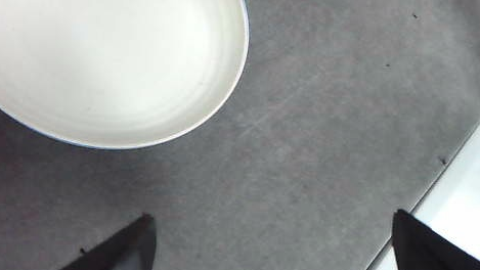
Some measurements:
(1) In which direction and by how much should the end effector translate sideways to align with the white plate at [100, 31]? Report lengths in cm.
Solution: 12.3 to the left
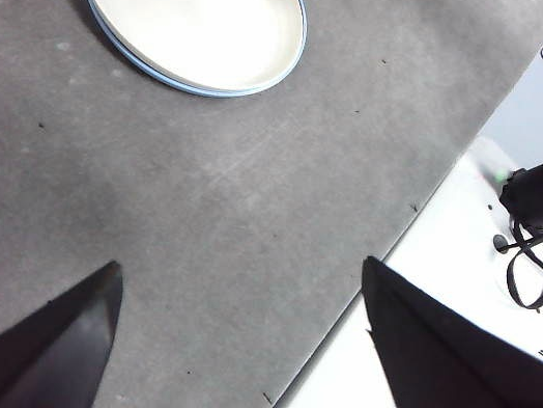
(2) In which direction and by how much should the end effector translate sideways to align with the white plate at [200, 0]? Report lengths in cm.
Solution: 4.1 to the left
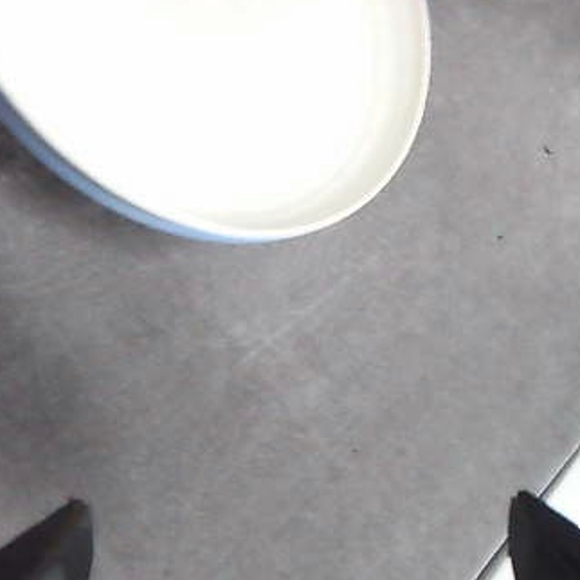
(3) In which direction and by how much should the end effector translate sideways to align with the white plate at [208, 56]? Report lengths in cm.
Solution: 4.2 to the left
